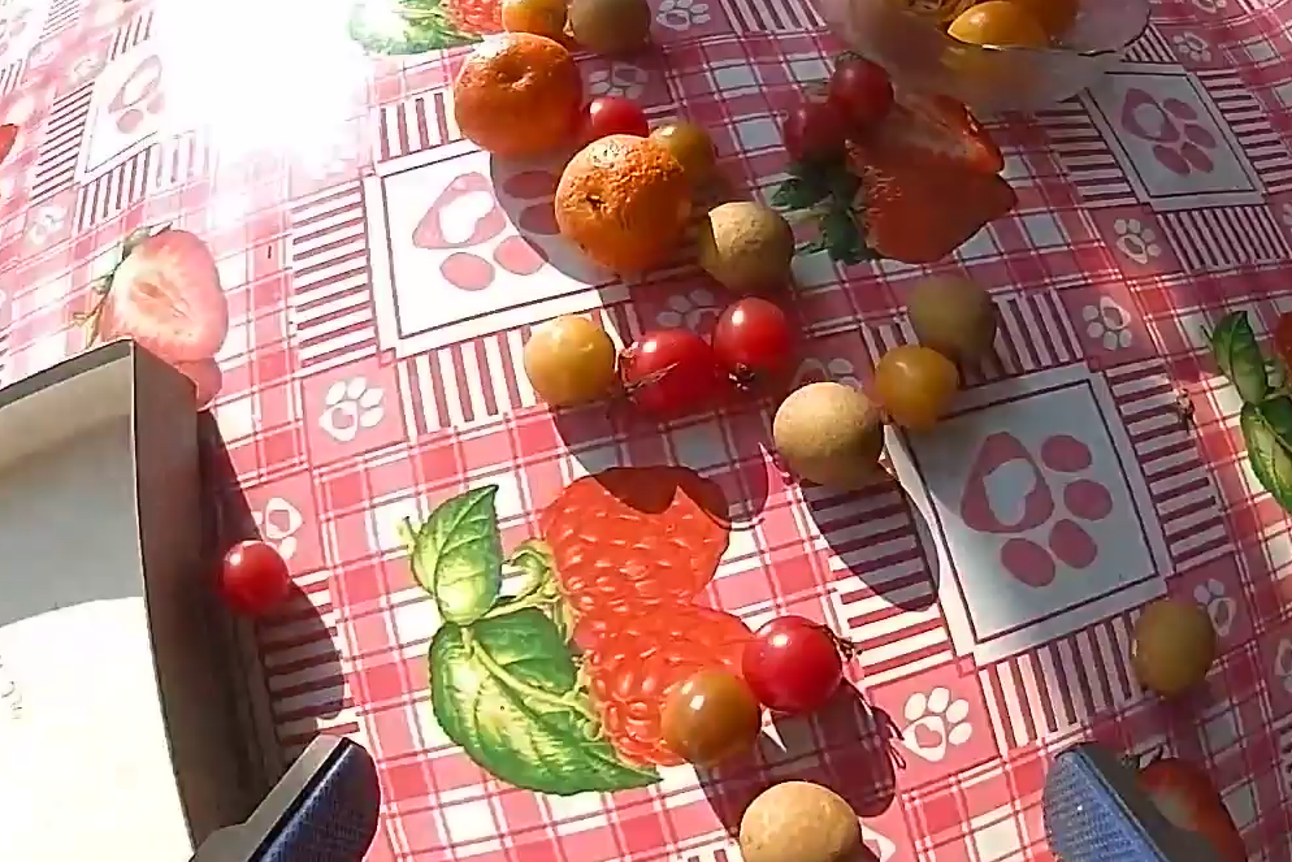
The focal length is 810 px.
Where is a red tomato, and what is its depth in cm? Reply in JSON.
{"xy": [796, 659], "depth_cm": 17.3}
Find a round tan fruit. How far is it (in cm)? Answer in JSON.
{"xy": [802, 841], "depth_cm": 15.9}
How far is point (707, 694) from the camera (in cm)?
17.1
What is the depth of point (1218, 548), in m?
0.20
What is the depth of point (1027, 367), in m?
0.21
